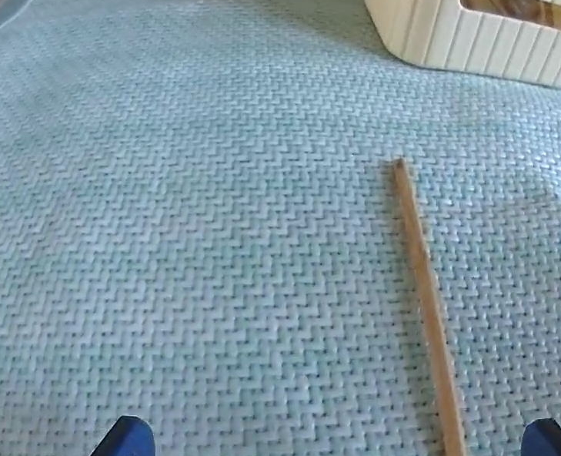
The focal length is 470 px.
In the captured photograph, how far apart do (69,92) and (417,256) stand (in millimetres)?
226

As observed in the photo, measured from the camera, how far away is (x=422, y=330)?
169 mm

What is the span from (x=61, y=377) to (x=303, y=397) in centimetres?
8.8

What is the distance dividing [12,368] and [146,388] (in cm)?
5.6

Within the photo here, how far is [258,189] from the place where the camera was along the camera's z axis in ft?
0.706

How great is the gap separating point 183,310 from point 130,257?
3.6 cm

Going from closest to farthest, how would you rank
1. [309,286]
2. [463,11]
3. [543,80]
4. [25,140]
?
[309,286]
[25,140]
[463,11]
[543,80]

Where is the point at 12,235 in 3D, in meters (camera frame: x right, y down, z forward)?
(-0.125, 0.000, 0.197)

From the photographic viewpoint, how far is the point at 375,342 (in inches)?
6.55

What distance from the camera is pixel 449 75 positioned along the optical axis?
0.295 m

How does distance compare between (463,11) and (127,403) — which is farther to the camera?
(463,11)

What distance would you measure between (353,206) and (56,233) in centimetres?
13.4

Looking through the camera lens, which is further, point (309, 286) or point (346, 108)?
point (346, 108)

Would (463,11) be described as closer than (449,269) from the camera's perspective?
No

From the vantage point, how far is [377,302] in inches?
6.99

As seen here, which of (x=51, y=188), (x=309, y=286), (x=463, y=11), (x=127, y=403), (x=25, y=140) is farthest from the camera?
(x=463, y=11)

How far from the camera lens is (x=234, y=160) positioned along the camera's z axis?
0.746ft

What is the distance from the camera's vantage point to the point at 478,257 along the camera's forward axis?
19.4 centimetres

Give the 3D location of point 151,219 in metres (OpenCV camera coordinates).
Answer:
(-0.057, -0.005, 0.204)

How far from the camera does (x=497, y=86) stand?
0.948 feet

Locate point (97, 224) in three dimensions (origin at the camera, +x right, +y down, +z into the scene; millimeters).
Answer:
(-81, -3, 200)

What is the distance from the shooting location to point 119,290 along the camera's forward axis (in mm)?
179

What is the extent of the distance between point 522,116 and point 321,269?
17.6 cm
